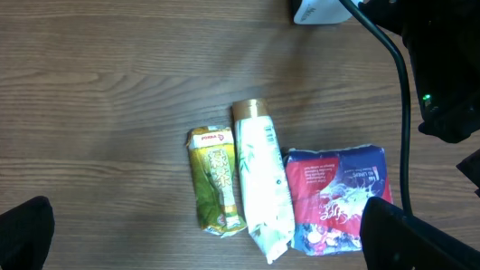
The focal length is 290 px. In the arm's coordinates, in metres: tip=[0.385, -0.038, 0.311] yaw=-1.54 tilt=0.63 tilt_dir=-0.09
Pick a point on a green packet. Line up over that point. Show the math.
Green packet: pixel (211, 143)
Going straight down, the gripper lands at: (180, 172)
Gap right in the picture ≈ 0.038 m
Gap up in the picture ≈ 0.038 m
Picture right, in the arm's axes = (cos(yaw), sin(yaw)) = (cos(-1.54), sin(-1.54)) = (0.031, -1.000)
Picture up, in the arm's axes = (-sin(yaw), cos(yaw)) = (1.000, 0.031)
Move = gap right × picture right + gap up × picture up = 0.038 × (0.031, -1.000) + 0.038 × (1.000, 0.031) = (0.039, -0.037) m
Target = tip + move = (0.385, -0.038) + (0.039, -0.037) = (0.424, -0.075) m
Length of the move = √(0.039² + (-0.037)²) = 0.054 m
Already lined up (within 0.02 m)? 0.054 ≥ 0.02, so no
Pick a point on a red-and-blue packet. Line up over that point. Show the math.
Red-and-blue packet: pixel (338, 177)
Going straight down, the gripper lands at: (180, 172)
Gap right in the picture ≈ 0.193 m
Gap up in the picture ≈ -0.002 m
Picture right, in the arm's axes = (cos(yaw), sin(yaw)) = (cos(-1.54), sin(-1.54)) = (0.031, -1.000)
Picture up, in the arm's axes = (-sin(yaw), cos(yaw)) = (1.000, 0.031)
Move = gap right × picture right + gap up × picture up = 0.193 × (0.031, -1.000) + (-0.002) × (1.000, 0.031) = (0.004, -0.193) m
Target = tip + move = (0.385, -0.038) + (0.004, -0.193) = (0.389, -0.231) m
Length of the move = √(0.004² + (-0.193)²) = 0.193 m
Already lined up (within 0.02 m)? 0.193 ≥ 0.02, so no
